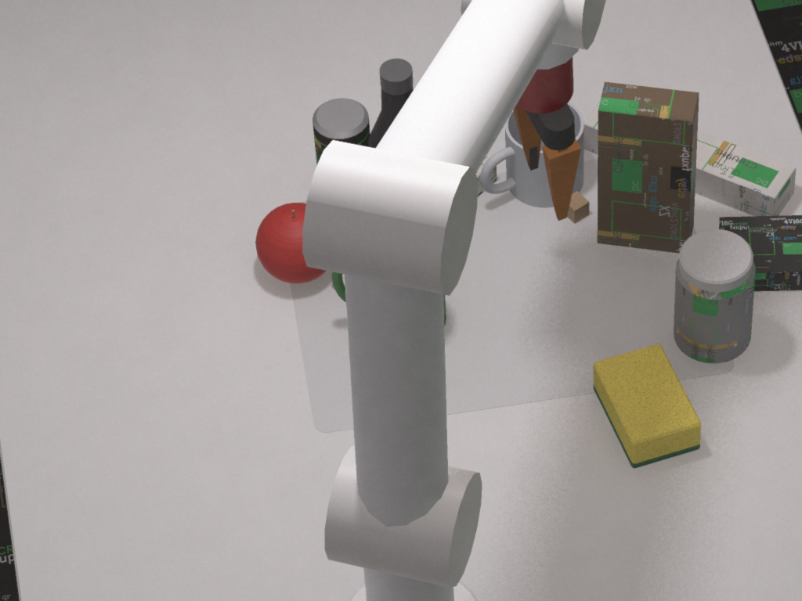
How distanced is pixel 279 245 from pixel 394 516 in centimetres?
49.6

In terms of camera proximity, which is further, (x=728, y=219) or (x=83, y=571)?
(x=728, y=219)

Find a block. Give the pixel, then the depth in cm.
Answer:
(578, 207), 291.5 cm

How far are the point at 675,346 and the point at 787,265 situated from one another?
0.132 metres

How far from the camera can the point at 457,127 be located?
2280 millimetres

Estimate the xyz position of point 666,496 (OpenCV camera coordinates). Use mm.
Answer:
(237, 175, 2711)

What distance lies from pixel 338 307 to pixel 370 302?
63.0cm

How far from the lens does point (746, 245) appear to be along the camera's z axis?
2744 mm

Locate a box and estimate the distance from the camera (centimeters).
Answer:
[646, 167], 281.3 centimeters

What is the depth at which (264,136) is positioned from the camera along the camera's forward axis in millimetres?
3022

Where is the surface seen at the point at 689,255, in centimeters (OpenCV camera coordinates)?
(26.1, -4.1, 273.9)

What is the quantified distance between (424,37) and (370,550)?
81.4cm

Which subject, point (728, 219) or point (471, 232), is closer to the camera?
point (471, 232)

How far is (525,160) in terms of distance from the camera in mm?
2899

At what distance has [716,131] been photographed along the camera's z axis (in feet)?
9.838

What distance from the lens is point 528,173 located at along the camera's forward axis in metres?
2.911

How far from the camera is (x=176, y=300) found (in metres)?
2.888

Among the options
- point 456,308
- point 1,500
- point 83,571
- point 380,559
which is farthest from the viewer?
point 1,500

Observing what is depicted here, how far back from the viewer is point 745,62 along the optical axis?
3059mm
